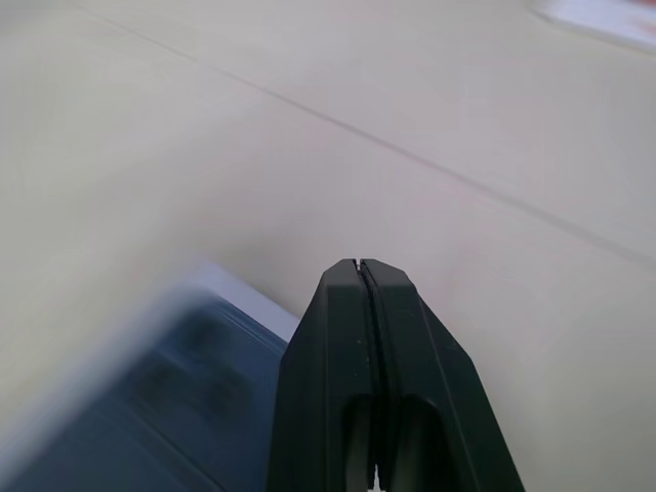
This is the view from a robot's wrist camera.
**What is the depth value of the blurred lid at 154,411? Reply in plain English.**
12.1 centimetres.

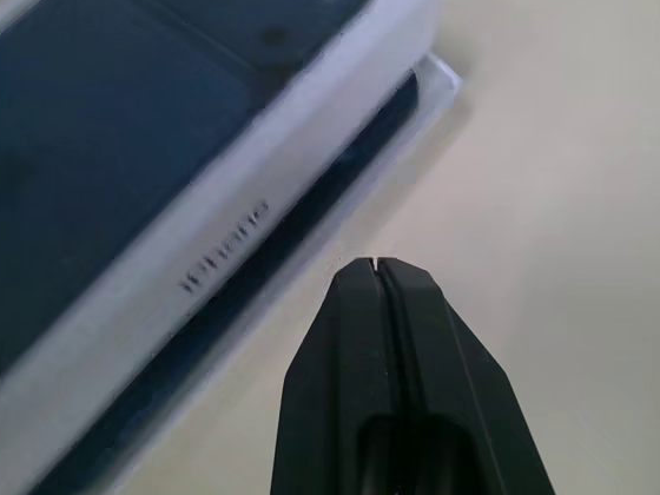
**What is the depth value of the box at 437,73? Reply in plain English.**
16.2 centimetres.

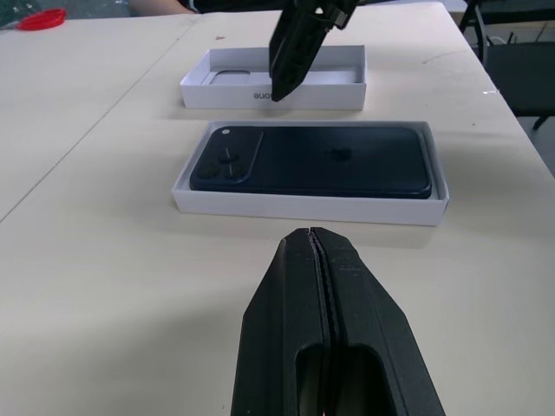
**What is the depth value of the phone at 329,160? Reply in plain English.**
22.9 centimetres.

